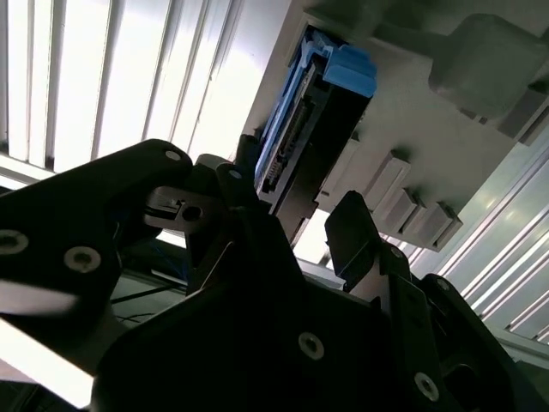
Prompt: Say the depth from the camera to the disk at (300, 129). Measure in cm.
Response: Approximately 12.2 cm

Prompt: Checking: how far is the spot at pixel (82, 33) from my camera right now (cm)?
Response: Approximately 25.2 cm

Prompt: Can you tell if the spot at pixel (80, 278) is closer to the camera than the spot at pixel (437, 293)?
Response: Yep

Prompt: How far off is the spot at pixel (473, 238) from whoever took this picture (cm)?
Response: Approximately 32.7 cm

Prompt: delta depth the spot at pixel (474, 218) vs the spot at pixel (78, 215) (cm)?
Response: Approximately 24.3 cm

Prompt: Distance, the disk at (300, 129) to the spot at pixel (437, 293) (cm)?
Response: Approximately 7.4 cm

